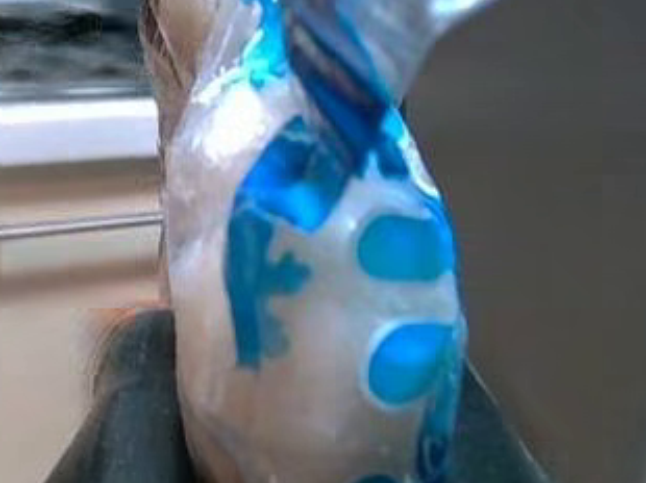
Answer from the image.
(1) Of pixel 121,232 and pixel 171,400, which one is farther from the camera?
Solution: pixel 121,232
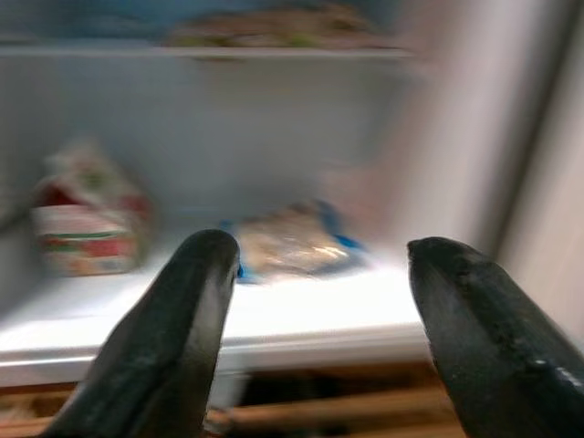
(2) Of pixel 504,59 and the bag at 293,243, which one is farther from the camera?
Solution: the bag at 293,243
